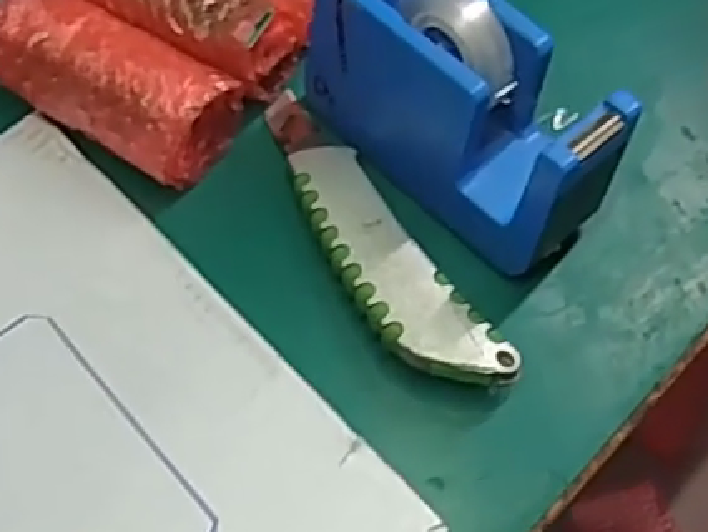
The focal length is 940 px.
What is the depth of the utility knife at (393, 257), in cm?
38.3
